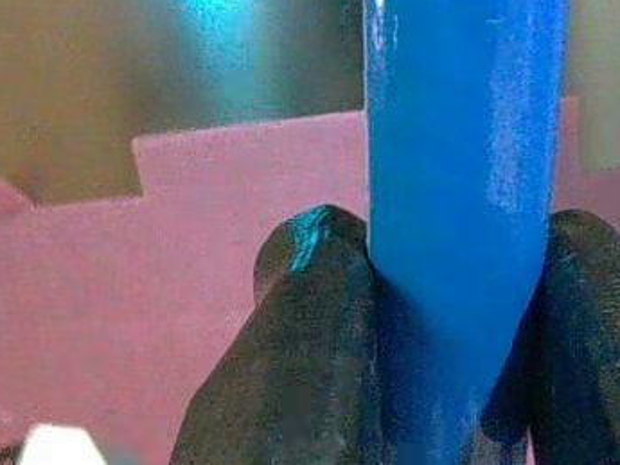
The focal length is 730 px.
Question: Along the viewing direction, how far away is point (108, 171)? Report lengths in mm. Tell me briefly.
Answer: Maybe 444 mm.

Question: Using depth, how far is point (108, 171) from the blue handle @ (462, 52)? Report lengths in mm. Tell me briefly.
Answer: Looks like 398 mm.

Question: Depth reading at point (177, 178)? Report lengths in mm. Tell me briefly.
Answer: The depth is 436 mm.

Question: How far into the scene is the blue handle @ (462, 52), counting from the camera? Report lengths in mm. Tell me briefly.
Answer: The blue handle @ (462, 52) sits about 68 mm away.

Question: Estimate the distance that separates point (290, 324) and point (177, 178). Report lengths in mm. Tell me briefly.
Answer: I'd say 375 mm.

